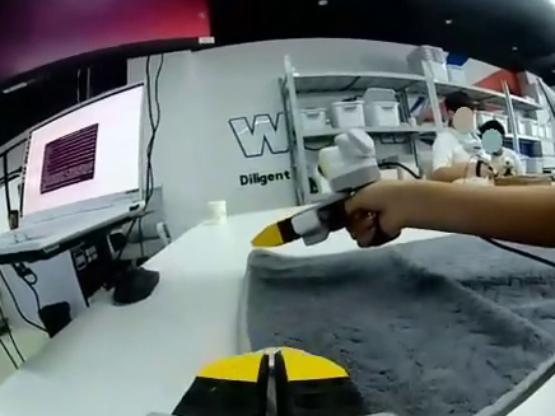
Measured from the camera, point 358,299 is 26 cm away.
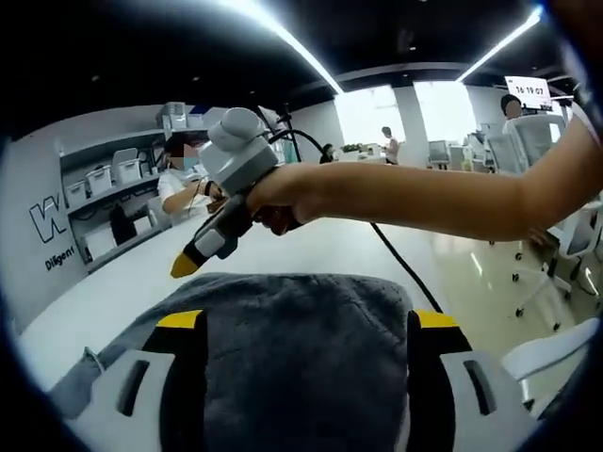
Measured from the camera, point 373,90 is 427 cm away.
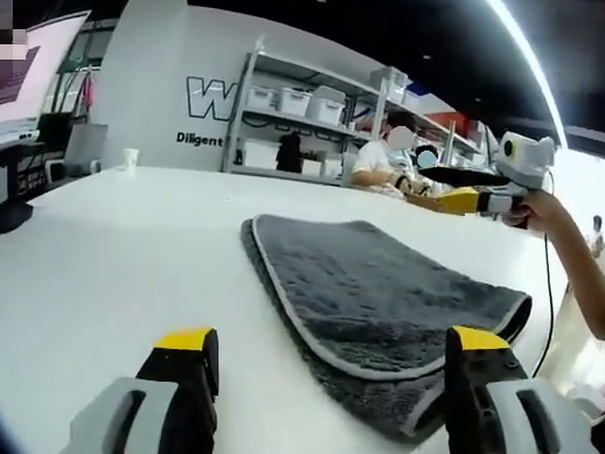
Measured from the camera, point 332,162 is 285 cm away.
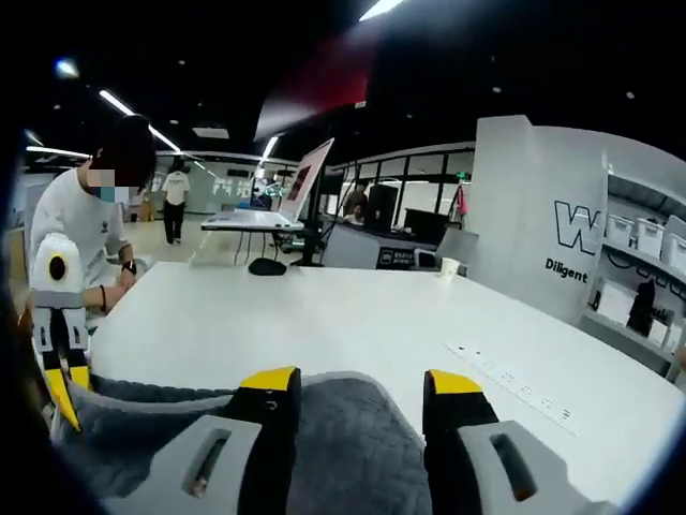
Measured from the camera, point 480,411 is 6 cm away.
